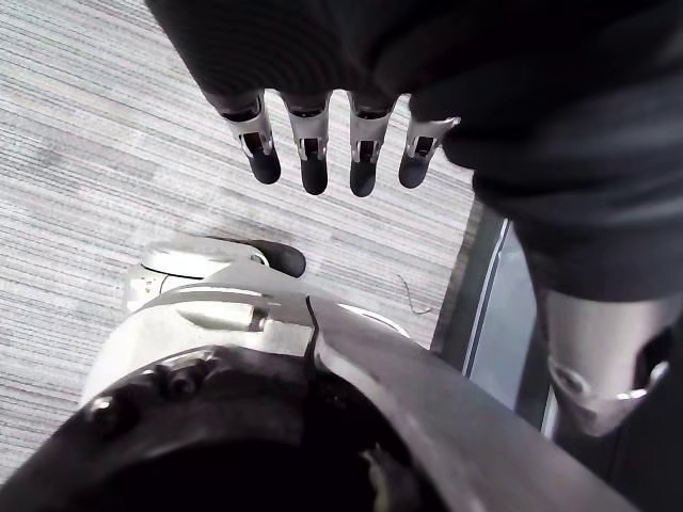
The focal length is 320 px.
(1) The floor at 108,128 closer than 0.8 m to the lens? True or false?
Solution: True
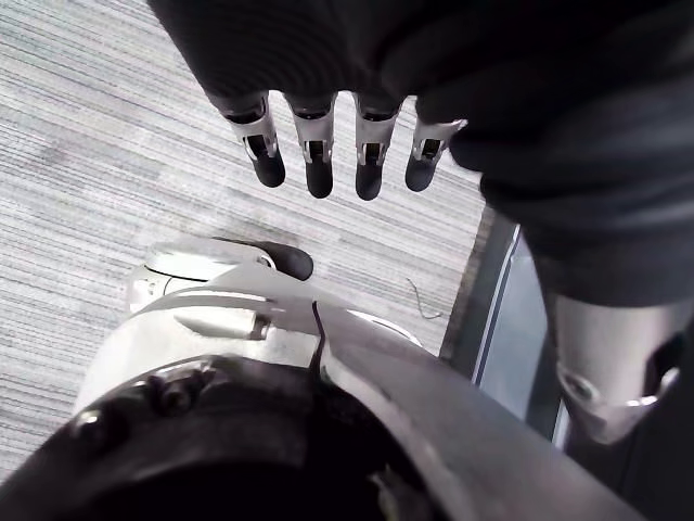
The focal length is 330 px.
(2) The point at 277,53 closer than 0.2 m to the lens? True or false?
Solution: True
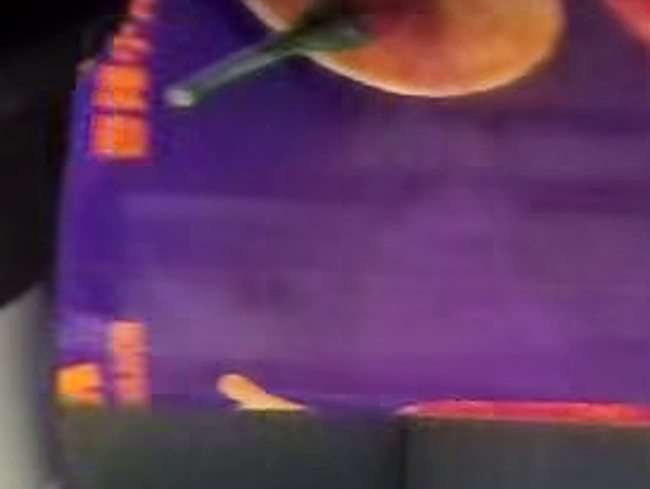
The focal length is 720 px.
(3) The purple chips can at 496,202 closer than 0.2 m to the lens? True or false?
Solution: True
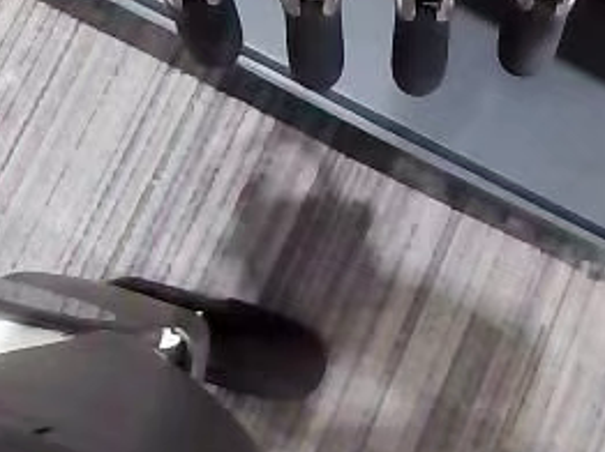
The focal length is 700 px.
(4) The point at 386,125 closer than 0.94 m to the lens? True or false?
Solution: True
